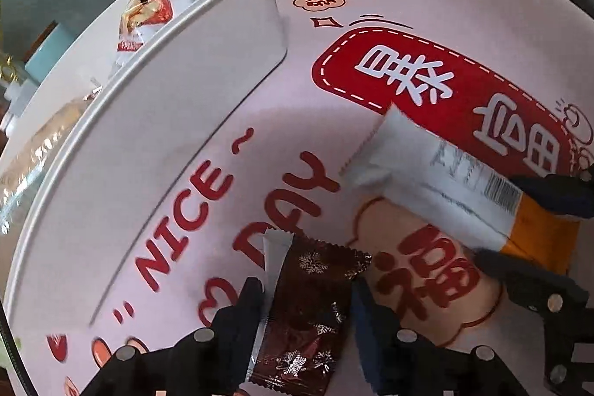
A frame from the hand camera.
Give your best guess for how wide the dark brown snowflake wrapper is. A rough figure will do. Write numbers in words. four centimetres
